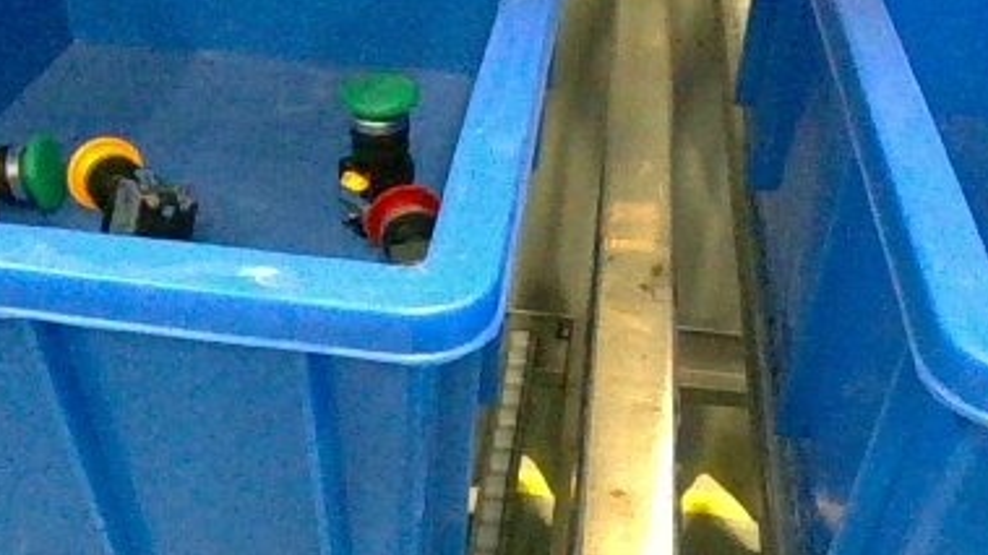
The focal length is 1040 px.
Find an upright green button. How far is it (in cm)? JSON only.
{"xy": [376, 102], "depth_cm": 54.6}
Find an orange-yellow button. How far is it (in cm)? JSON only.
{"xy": [108, 170], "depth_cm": 53.1}
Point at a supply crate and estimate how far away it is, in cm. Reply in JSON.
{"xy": [173, 306], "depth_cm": 22.5}
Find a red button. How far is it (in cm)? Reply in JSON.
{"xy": [400, 204], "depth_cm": 52.3}
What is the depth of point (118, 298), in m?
0.225
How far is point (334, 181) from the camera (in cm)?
58.1
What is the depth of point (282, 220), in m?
0.552
